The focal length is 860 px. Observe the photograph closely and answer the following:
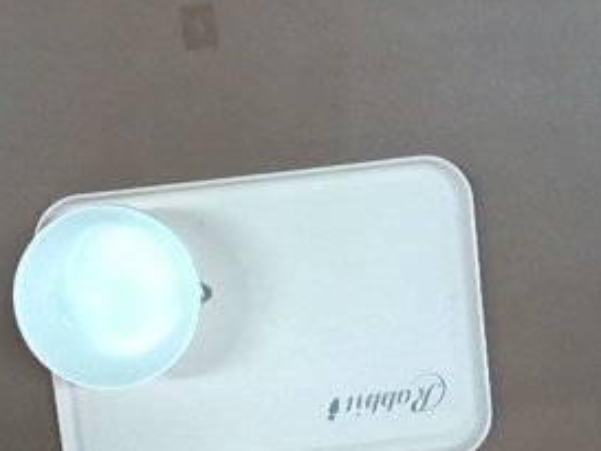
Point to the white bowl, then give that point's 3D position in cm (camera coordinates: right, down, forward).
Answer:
(108, 295), at (-13.1, 4.8, 57.8)

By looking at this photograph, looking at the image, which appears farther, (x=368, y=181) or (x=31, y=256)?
(x=368, y=181)

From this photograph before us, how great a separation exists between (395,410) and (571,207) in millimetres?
191

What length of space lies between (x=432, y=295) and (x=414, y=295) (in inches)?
0.49

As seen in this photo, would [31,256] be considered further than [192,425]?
No

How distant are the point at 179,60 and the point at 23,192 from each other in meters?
0.142

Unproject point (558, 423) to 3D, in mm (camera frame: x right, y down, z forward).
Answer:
(187, 144, 625)

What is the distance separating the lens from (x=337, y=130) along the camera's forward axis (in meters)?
0.598

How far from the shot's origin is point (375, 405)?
0.613m

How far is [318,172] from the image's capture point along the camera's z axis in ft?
1.963

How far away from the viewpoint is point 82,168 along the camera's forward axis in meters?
0.588

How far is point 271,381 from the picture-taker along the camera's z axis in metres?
0.607

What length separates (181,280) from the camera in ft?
1.835

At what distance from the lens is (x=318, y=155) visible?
59.8 cm

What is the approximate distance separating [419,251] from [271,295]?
109 mm

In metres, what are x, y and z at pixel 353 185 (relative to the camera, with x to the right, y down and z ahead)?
(0.036, -0.027, 0.601)

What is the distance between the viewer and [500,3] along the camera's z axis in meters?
0.599

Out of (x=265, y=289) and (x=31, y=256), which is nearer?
(x=31, y=256)
